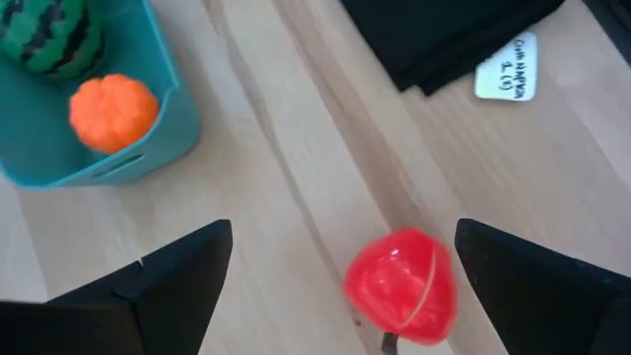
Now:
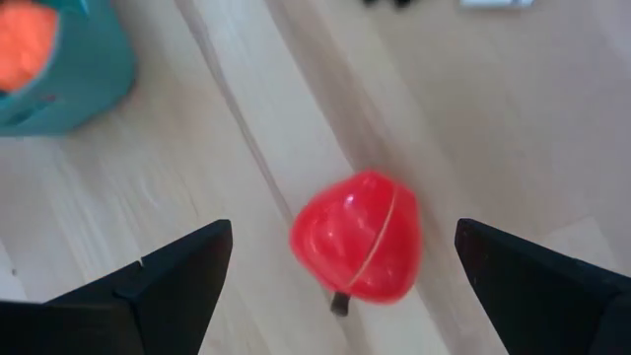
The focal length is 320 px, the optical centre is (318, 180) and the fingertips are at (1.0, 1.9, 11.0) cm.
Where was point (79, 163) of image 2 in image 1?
[135, 210]
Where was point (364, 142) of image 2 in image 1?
[398, 203]
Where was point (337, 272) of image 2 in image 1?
[390, 316]
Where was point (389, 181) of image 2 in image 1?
[428, 240]
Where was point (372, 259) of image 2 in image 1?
[422, 306]
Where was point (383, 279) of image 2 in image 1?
[427, 323]
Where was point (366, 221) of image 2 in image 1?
[412, 272]
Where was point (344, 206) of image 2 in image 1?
[391, 259]
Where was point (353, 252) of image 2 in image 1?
[403, 299]
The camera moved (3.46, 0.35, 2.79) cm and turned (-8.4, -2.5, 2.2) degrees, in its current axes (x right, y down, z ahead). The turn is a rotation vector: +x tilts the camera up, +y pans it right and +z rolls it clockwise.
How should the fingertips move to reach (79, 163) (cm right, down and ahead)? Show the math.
Match in image 1: (135, 210)
Lens distortion: small
Corrected for the turn = (135, 210) rotated by (8.4, 2.5, -2.2) degrees = (154, 169)
Disparity in x = 154 - 79 = 75 px
Pixels from centre = 154 - 318 = -164 px
Depth = (focal length * move right - pixels from centre * move ahead) / disparity = (320 * 3.46 - (-164) * 2.79) / 75 = (1107.2 - (-457.56)) / 75 = 1564.76 / 75 = 20.9 cm
Right of the camera: about -15.8 cm
Down from the camera: about -1.2 cm
From the fingertips = (right, down, depth) - fingertips = (-15.8, -1.2, 20.9) - (1.0, 1.9, 11.0) = (-16.8, -3.1, 9.9) cm
Would closing now pinch that exact spot? no
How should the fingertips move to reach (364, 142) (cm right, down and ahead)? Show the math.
Match in image 1: (398, 203)
Lens distortion: small
Corrected for the turn = (398, 203) rotated by (8.4, 2.5, -2.2) degrees = (413, 153)
Disparity in x = 413 - 364 = 49 px
Pixels from centre = 413 - 318 = 95 px
Depth = (focal length * move right - pixels from centre * move ahead) / disparity = (320 * 3.46 - 95 * 2.79) / 49 = (1107.2 - 265.05) / 49 = 842.15 / 49 = 17.2 cm
Right of the camera = (x - centre x) * depth / focal length = (364 - 318) * 17.2 / 320 = 2.5 cm
Down from the camera = (y - centre y) * depth / focal length = (142 - 180) * 17.2 / 320 = -2.0 cm
From the fingertips = (right, down, depth) - fingertips = (2.5, -2.0, 17.2) - (1.0, 1.9, 11.0) = (1.5, -3.9, 6.2) cm
Would closing now pinch that exact spot? no
